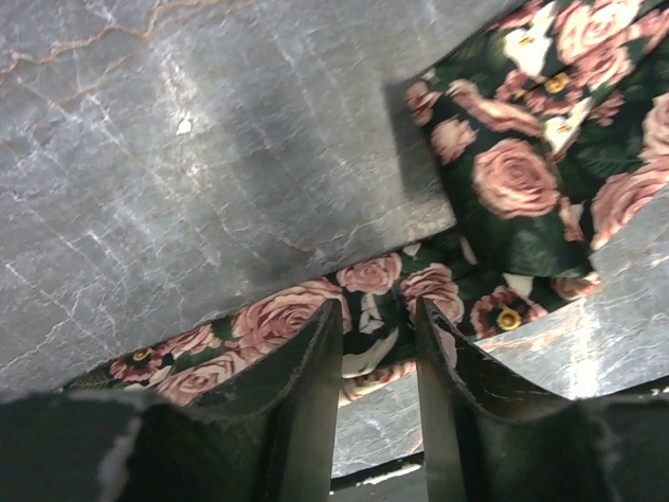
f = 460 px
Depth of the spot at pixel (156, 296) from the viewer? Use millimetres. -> roughly 161 millimetres
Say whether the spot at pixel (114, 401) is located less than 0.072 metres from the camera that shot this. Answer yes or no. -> yes
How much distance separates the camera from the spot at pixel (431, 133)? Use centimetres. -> roughly 13.7 centimetres
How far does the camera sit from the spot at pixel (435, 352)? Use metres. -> roughly 0.095 metres
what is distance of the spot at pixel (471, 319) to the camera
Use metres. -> roughly 0.145 metres
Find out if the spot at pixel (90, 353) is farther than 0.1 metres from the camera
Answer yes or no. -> yes
